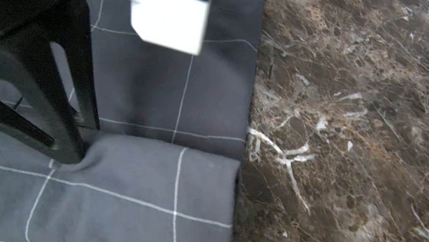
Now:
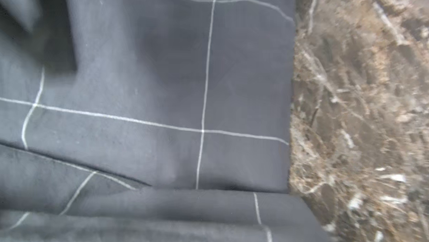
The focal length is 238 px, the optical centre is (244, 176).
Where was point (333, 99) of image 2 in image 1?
[283, 53]
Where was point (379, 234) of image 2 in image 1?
[349, 143]
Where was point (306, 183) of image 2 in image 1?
[276, 120]
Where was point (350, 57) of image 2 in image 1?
[289, 20]
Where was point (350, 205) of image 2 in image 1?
[318, 127]
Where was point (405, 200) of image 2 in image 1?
[366, 111]
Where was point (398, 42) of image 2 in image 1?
out of view
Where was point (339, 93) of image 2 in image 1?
[287, 48]
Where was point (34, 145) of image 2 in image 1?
hidden
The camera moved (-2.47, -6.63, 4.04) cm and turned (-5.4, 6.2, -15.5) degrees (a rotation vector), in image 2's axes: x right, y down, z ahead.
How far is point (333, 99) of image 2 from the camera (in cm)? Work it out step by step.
Match in image 1: (283, 53)
Lens distortion: small, but non-square pixels can throw off triangulation
Estimated depth ≈ 18.8 cm
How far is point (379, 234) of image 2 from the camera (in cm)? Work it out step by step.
Match in image 1: (349, 143)
Lens distortion: small, but non-square pixels can throw off triangulation
Estimated depth ≈ 18.3 cm
